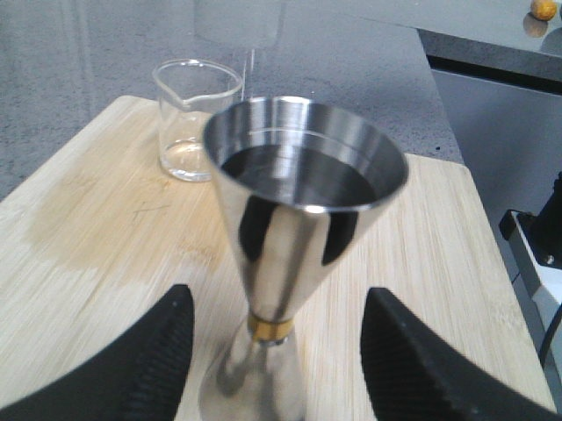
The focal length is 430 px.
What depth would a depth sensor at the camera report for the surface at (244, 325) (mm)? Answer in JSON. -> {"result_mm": 140}
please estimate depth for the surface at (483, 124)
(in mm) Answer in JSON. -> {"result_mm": 819}
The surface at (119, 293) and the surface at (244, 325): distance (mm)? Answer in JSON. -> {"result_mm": 85}
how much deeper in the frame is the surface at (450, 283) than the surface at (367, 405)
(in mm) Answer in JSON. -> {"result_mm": 59}
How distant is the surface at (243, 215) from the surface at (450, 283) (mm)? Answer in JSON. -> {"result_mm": 178}
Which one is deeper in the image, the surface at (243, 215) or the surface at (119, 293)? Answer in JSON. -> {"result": "surface at (119, 293)"}
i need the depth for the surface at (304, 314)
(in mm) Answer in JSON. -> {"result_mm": 205}
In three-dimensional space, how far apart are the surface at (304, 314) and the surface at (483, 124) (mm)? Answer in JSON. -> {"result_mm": 740}
